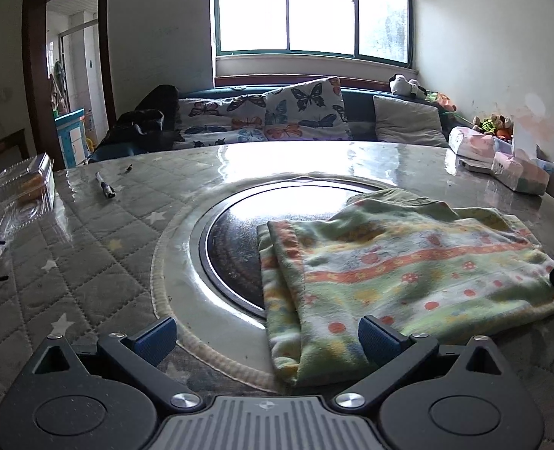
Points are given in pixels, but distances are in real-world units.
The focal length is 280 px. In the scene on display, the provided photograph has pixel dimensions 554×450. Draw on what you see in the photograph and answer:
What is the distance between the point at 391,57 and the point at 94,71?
398.7 cm

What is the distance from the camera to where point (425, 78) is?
7.708 feet

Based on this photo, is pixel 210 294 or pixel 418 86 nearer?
pixel 210 294

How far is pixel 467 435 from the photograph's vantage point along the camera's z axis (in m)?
0.038

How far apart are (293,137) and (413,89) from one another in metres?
1.162

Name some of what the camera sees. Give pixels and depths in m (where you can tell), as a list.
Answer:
- folded green garment (399, 265): 0.194 m
- quilted star-pattern cover (76, 257): 0.227 m
- pen (104, 185): 0.361 m
- clear plastic box (19, 189)
- dark round inset (232, 250): 0.245 m

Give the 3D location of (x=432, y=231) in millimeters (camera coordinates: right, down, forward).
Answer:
(139, 3, 226)

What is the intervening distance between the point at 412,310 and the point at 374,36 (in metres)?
3.145

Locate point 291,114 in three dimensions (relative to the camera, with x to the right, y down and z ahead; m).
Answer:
(0.096, -0.736, 1.781)

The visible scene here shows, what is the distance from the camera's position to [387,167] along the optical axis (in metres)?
0.439

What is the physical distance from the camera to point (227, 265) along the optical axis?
0.227m

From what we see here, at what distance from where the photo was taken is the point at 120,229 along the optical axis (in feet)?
0.888

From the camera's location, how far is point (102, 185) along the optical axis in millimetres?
362

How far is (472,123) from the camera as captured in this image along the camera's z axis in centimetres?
176.8

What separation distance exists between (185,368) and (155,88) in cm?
190.6

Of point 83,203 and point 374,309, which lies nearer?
point 374,309

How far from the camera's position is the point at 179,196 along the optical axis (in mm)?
337

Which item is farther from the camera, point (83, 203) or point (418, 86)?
point (418, 86)
